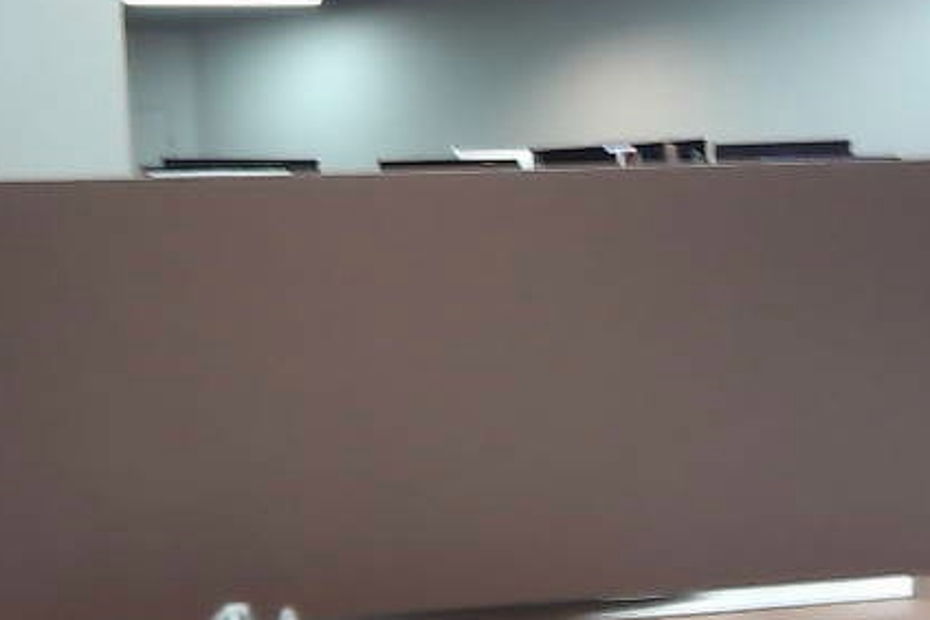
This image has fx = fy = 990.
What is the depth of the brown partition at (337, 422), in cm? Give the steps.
Actual size ≈ 32.1 cm
Edges: (333, 180), (342, 619)
Size in pixels = √((342 − 333)² + (619 − 180)²) = 439 px
Depth = focal length × actual size ÷ size in pixels = 990 × 32.1 ÷ 439 = 72.4 cm
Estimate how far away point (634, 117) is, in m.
4.044
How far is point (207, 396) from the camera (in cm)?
70.3
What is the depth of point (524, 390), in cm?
72.8
